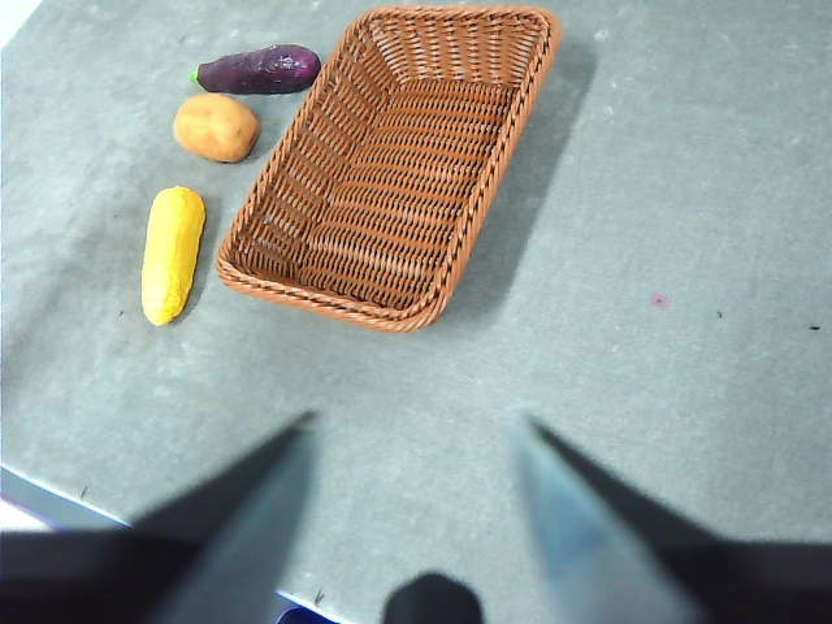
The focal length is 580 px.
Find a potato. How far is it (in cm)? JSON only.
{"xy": [215, 126], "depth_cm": 53.6}
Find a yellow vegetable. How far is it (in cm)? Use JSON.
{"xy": [177, 211], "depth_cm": 50.9}
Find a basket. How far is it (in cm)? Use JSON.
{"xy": [356, 226], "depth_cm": 48.1}
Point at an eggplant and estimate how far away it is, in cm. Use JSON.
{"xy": [284, 68], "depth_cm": 56.9}
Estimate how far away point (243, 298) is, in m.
0.495
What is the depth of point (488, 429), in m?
0.385
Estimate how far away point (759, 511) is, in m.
0.322
